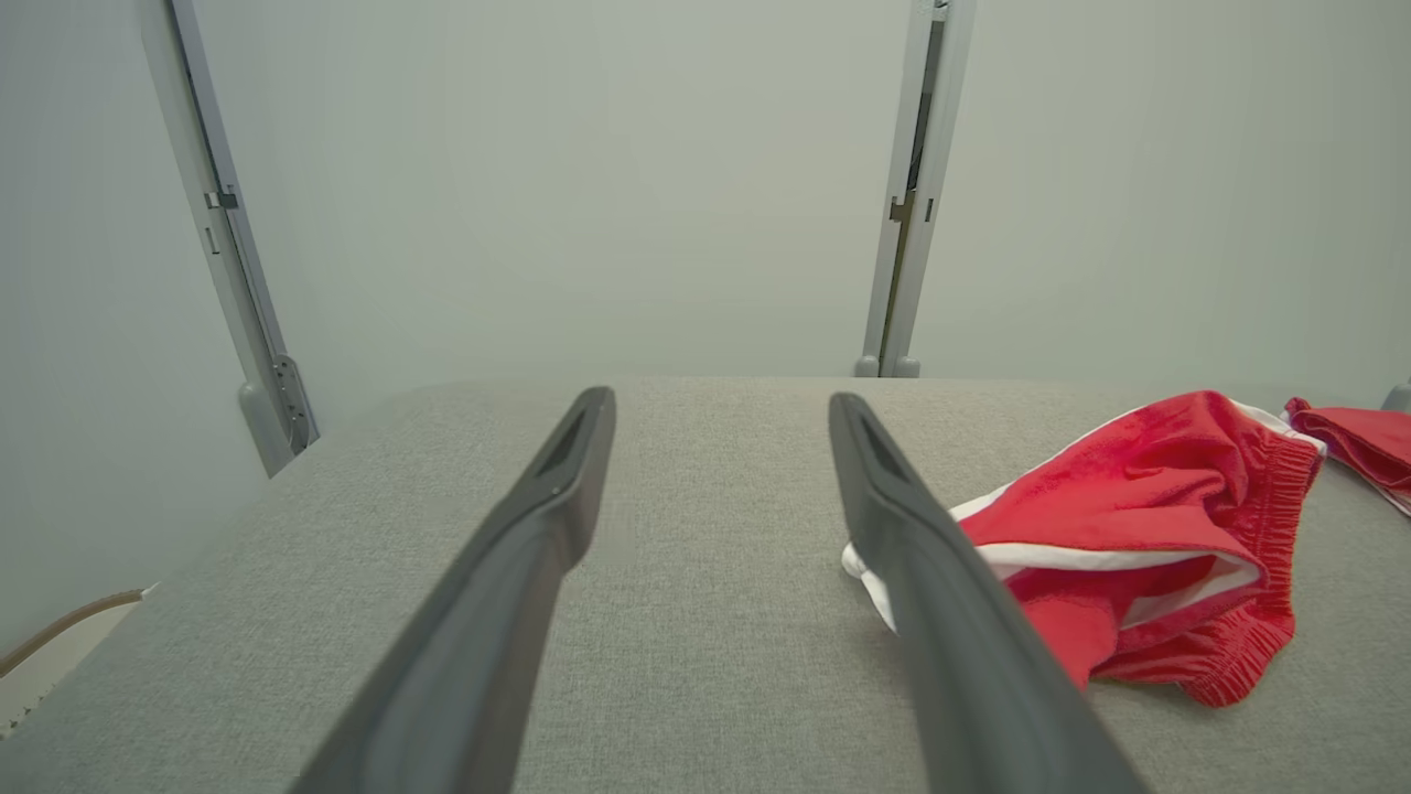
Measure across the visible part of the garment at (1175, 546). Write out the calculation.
Real size ≈ 14.0 cm
Opposite edges: (1107, 424), (1253, 685)
Size in pixels = √((1253 - 1107)² + (685 - 424)²) = 299 px
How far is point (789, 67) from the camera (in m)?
0.74
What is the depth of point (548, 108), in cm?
75.2
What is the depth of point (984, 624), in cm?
6.2
